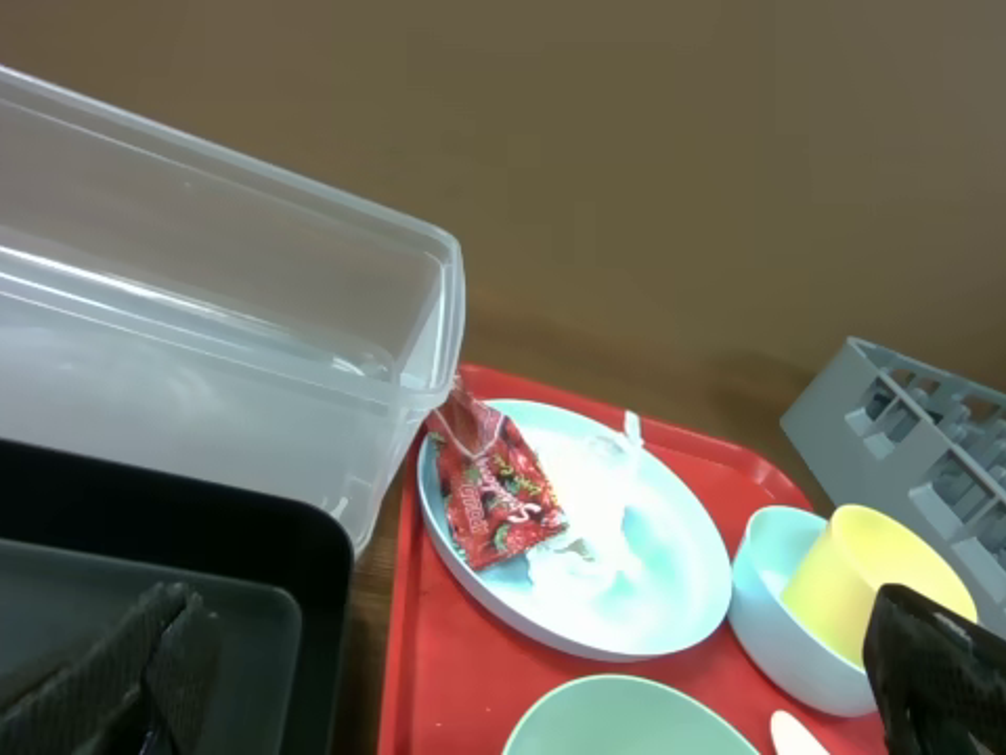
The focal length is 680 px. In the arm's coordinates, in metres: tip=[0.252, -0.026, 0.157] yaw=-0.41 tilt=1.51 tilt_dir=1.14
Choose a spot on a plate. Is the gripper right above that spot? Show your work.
Plate: pixel (650, 617)
Going straight down, the gripper lands: below the image
Error right in the image ≈ 0.132 m
Error up in the image ≈ 0.176 m
Image right, in the arm's axes = (cos(yaw), sin(yaw)) = (cos(-0.41), sin(-0.41)) = (0.917, -0.399)
Image up, in the arm's axes = (-sin(yaw), cos(yaw)) = (0.399, 0.917)
Move = error right × image right + error up × image up = 0.132 × (0.917, -0.399) + 0.176 × (0.399, 0.917) = (0.191, 0.109) m
New position = tip + move = (0.252, -0.026) + (0.191, 0.109) = (0.443, 0.083) m
Length of the move = √(0.191² + 0.109²) = 0.220 m
Lined up (within 0.02 m)? 0.220 ≥ 0.02, so no
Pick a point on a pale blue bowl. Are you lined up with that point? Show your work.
Pale blue bowl: pixel (803, 667)
Going straight down, the gripper lands: below the image
Error right in the image ≈ 0.201 m
Error up in the image ≈ 0.152 m
Image right, in the arm's axes = (cos(yaw), sin(yaw)) = (cos(-0.41), sin(-0.41)) = (0.917, -0.399)
Image up, in the arm's axes = (-sin(yaw), cos(yaw)) = (0.399, 0.917)
Move = error right × image right + error up × image up = 0.201 × (0.917, -0.399) + 0.152 × (0.399, 0.917) = (0.245, 0.059) m
New position = tip + move = (0.252, -0.026) + (0.245, 0.059) = (0.497, 0.033) m
Length of the move = √(0.245² + 0.059²) = 0.252 m
Lined up (within 0.02 m)? 0.252 ≥ 0.02, so no
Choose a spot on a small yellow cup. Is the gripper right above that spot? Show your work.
Small yellow cup: pixel (868, 554)
Going straight down, the gripper lands: below the image
Error right in the image ≈ 0.219 m
Error up in the image ≈ 0.187 m
Image right, in the arm's axes = (cos(yaw), sin(yaw)) = (cos(-0.41), sin(-0.41)) = (0.917, -0.399)
Image up, in the arm's axes = (-sin(yaw), cos(yaw)) = (0.399, 0.917)
Move = error right × image right + error up × image up = 0.219 × (0.917, -0.399) + 0.187 × (0.399, 0.917) = (0.275, 0.084) m
New position = tip + move = (0.252, -0.026) + (0.275, 0.084) = (0.527, 0.058) m
Length of the move = √(0.275² + 0.084²) = 0.288 m
Lined up (within 0.02 m)? 0.288 ≥ 0.02, so no
